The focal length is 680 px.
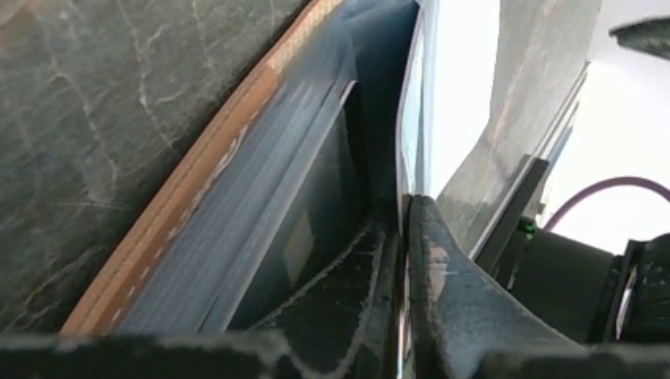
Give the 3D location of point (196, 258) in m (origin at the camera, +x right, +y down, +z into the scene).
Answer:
(-0.018, 0.009, 0.094)

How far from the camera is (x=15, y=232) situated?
0.07 metres

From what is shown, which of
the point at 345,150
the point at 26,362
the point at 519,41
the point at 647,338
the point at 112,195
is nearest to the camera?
the point at 26,362

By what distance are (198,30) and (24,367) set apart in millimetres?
59

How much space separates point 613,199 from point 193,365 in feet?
2.28

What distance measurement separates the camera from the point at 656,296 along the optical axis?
0.35m

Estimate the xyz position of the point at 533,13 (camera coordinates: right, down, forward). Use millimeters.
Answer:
(86, -77, 285)

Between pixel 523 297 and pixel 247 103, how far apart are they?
30.7 cm

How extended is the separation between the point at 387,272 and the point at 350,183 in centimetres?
2.5

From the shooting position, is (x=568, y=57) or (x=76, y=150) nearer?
(x=76, y=150)

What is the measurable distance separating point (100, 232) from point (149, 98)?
1.7 cm

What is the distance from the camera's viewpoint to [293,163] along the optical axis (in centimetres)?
10.6

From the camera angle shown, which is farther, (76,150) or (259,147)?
(259,147)

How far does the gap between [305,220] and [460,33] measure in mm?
83

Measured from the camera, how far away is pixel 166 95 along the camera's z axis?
0.09 meters

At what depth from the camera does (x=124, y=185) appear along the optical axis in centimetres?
8.6

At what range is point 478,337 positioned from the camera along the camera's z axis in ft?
0.25

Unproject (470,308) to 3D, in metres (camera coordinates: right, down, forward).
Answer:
(0.017, 0.015, 0.086)

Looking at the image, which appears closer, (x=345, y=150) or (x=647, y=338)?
(x=345, y=150)

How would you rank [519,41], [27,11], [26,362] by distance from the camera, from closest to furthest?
[26,362] < [27,11] < [519,41]

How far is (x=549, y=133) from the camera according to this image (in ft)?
1.63

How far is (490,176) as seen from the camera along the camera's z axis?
32.1cm

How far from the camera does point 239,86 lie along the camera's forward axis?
0.323 ft
